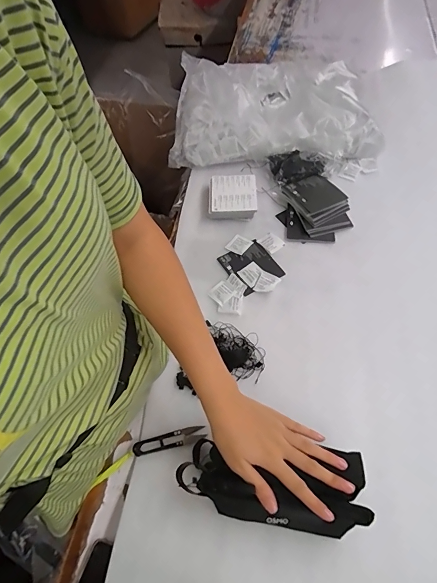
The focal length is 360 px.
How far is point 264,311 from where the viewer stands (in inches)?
24.10

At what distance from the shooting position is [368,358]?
1.875 feet

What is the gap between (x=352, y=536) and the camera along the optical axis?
460 millimetres

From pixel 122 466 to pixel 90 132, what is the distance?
0.43 meters

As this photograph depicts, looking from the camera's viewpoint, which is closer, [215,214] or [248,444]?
[248,444]

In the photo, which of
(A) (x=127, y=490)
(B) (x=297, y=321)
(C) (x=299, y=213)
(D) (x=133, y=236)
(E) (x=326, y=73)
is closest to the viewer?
(D) (x=133, y=236)

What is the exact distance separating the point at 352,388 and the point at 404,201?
476 mm

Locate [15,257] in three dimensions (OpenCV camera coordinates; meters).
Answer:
(-0.122, -0.020, 0.218)

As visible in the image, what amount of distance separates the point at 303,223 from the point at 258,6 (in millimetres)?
1055

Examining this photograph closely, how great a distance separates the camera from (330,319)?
61.0 cm

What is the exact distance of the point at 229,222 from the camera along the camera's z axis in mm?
737

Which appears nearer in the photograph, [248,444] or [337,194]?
[248,444]

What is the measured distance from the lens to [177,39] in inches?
76.78

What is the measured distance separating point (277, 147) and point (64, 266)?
0.66m

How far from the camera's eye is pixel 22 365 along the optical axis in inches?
9.04

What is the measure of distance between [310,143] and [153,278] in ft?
1.80

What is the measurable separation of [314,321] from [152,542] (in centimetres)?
38.9

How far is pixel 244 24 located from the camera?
46.95 inches

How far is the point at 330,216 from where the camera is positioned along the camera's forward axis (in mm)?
704

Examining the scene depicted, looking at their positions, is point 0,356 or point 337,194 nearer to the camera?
point 0,356

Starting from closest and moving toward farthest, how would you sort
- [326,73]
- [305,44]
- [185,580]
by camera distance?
[185,580]
[326,73]
[305,44]

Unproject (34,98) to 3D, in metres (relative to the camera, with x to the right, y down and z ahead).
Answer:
(-0.109, -0.114, 0.214)

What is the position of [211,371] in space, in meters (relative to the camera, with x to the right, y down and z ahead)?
(-0.007, 0.091, 0.407)
